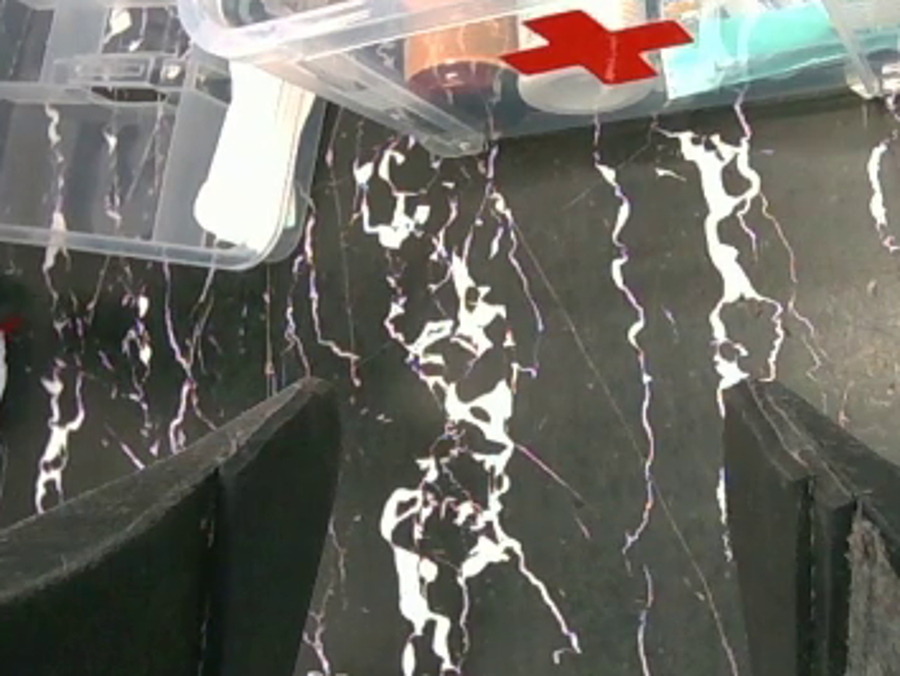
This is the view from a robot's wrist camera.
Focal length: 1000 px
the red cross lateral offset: right 0.009 m
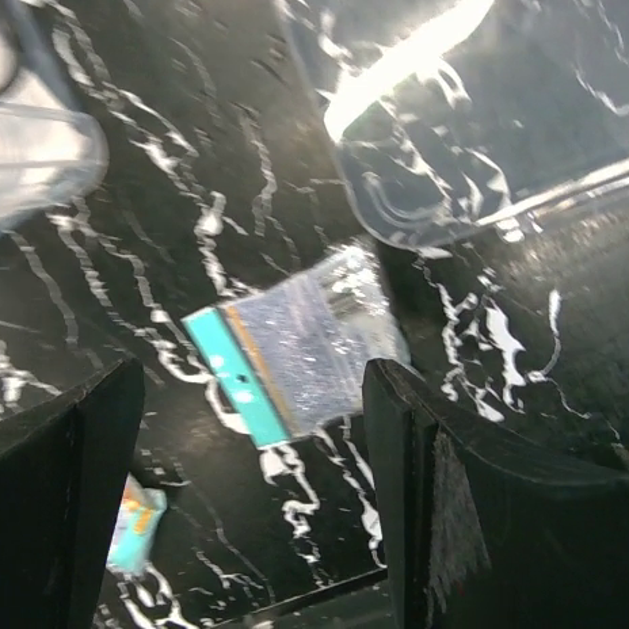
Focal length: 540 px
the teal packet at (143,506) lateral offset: left 0.067 m
